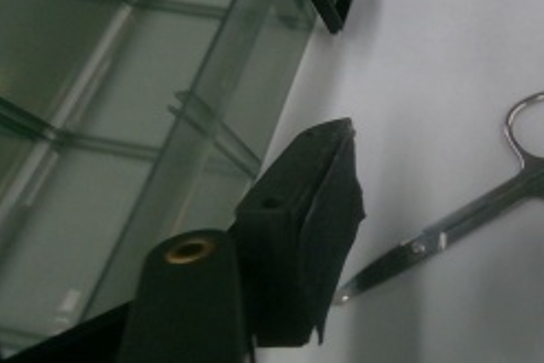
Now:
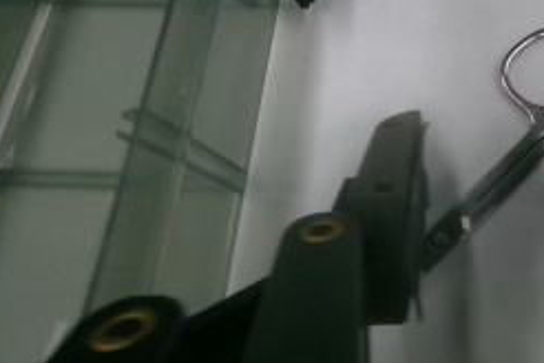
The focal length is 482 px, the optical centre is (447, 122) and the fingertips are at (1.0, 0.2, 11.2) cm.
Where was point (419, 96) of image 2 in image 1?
[416, 122]
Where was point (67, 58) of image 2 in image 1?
[135, 50]
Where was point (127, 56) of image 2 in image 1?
[183, 54]
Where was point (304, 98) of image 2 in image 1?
[320, 109]
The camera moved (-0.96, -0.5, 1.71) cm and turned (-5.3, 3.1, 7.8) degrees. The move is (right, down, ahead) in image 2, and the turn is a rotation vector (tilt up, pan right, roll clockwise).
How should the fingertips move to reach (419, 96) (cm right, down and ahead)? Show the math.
Match in image 1: (416, 122)
Lens distortion: small
With the camera's turn undone = (416, 122) rotated by (5.3, -3.1, -7.8) degrees = (387, 83)
Parallax in x = 387 − 419 = -32 px
Pixels from centre = 387 − 447 = -60 px
Depth = (focal length × move right − pixels from centre × move ahead) / parallax = (482 × (-0.96) − (-60) × 1.71) / (-32) = (-462.72 − (-102.6)) / (-32) = -360.12 / (-32) = 11.3 cm
Right of the camera = (x − centre x) × depth / focal length = (419 − 447) × 11.3 / 482 = -0.7 cm
Down from the camera = (y − centre y) × depth / focal length = (96 − 122) × 11.3 / 482 = -0.6 cm
From the fingertips = (right, down, depth) − fingertips = (-0.7, -0.6, 11.3) − (1.0, 0.2, 11.2) = (-1.7, -0.8, 0.1) cm
Between the fingers? yes
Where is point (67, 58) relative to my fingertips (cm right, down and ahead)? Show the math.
Match in image 1: (135, 50)
Lens distortion: small
With the camera's turn undone = (135, 50) rotated by (5.3, -3.1, -7.8) degrees = (81, 48)
Parallax in x = 81 − 67 = 14 px
Pixels from centre = 81 − 447 = -366 px
Depth = (focal length × move right − pixels from centre × move ahead) / parallax = (482 × (-0.96) − (-366) × 1.71) / 14 = (-462.72 − (-625.86)) / 14 = 163.14 / 14 = 11.7 cm
Right of the camera ≈ -9.4 cm
Down from the camera ≈ -1.6 cm
From the fingertips = (right, down, depth) − fingertips = (-9.4, -1.6, 11.7) − (1.0, 0.2, 11.2) = (-10.4, -1.8, 0.5) cm
Between the fingers? no
